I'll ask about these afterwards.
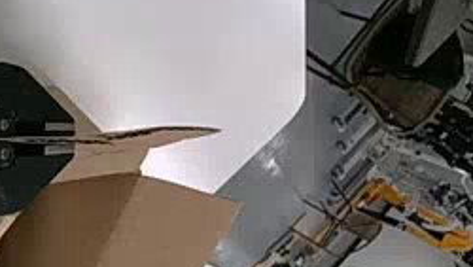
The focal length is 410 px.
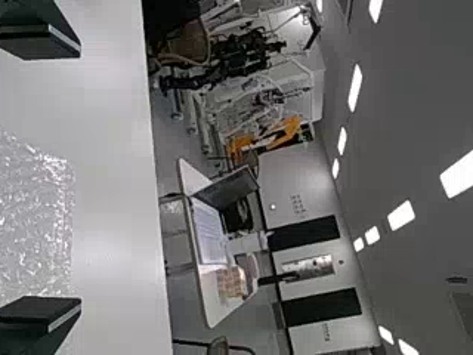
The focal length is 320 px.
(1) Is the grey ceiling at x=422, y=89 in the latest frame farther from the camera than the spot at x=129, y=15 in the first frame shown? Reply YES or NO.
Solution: YES
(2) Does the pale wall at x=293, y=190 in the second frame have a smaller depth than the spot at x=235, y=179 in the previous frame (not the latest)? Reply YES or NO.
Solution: NO
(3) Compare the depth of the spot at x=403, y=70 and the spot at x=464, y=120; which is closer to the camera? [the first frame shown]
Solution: the spot at x=403, y=70
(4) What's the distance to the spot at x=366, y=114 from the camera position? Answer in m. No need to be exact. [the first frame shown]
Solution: 3.8 meters
